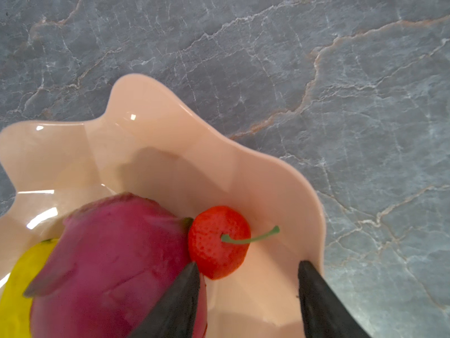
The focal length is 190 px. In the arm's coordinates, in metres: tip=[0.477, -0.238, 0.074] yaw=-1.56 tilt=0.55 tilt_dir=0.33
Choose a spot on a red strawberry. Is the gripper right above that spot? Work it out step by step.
Red strawberry: at (219, 233)
Going straight down, the gripper lands at: (248, 257)
Gap right in the picture ≈ -0.016 m
Gap up in the picture ≈ 0.015 m
Picture right, in the arm's axes = (cos(yaw), sin(yaw)) = (cos(-1.56), sin(-1.56)) = (0.011, -1.000)
Picture up, in the arm's axes = (-sin(yaw), cos(yaw)) = (1.000, 0.011)
Move = gap right × picture right + gap up × picture up = -0.016 × (0.011, -1.000) + 0.015 × (1.000, 0.011) = (0.015, 0.016) m
New position = tip + move = (0.477, -0.238) + (0.015, 0.016) = (0.492, -0.222) m
Length of the move = √(0.015² + 0.016²) = 0.022 m
Lined up (within 0.02 m)? 0.022 ≥ 0.02, so no
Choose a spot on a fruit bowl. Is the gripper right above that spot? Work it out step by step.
Fruit bowl: at (64, 180)
Going straight down, the gripper lands at: (248, 257)
Gap right in the picture ≈ -0.137 m
Gap up in the picture ≈ 0.044 m
Picture right, in the arm's axes = (cos(yaw), sin(yaw)) = (cos(-1.56), sin(-1.56)) = (0.011, -1.000)
Picture up, in the arm's axes = (-sin(yaw), cos(yaw)) = (1.000, 0.011)
Move = gap right × picture right + gap up × picture up = -0.137 × (0.011, -1.000) + 0.044 × (1.000, 0.011) = (0.042, 0.137) m
New position = tip + move = (0.477, -0.238) + (0.042, 0.137) = (0.519, -0.101) m
Length of the move = √(0.042² + 0.137²) = 0.143 m
Lined up (within 0.02 m)? 0.143 ≥ 0.02, so no
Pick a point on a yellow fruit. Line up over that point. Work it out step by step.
Yellow fruit: at (22, 273)
Going straight down, the gripper lands at: (248, 257)
Gap right in the picture ≈ -0.142 m
Gap up in the picture ≈ -0.010 m
Picture right, in the arm's axes = (cos(yaw), sin(yaw)) = (cos(-1.56), sin(-1.56)) = (0.011, -1.000)
Picture up, in the arm's axes = (-sin(yaw), cos(yaw)) = (1.000, 0.011)
Move = gap right × picture right + gap up × picture up = -0.142 × (0.011, -1.000) + (-0.010) × (1.000, 0.011) = (-0.012, 0.142) m
New position = tip + move = (0.477, -0.238) + (-0.012, 0.142) = (0.465, -0.096) m
Length of the move = √((-0.012)² + 0.142²) = 0.143 m
Lined up to begin with (within 0.02 m)? 0.143 ≥ 0.02, so no
